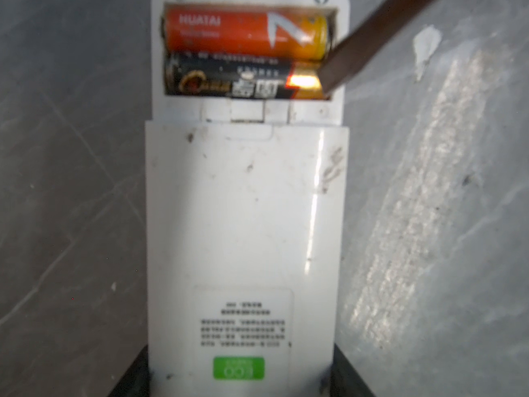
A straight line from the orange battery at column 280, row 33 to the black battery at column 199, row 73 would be 2 cm long.
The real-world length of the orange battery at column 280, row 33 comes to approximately 4 cm.
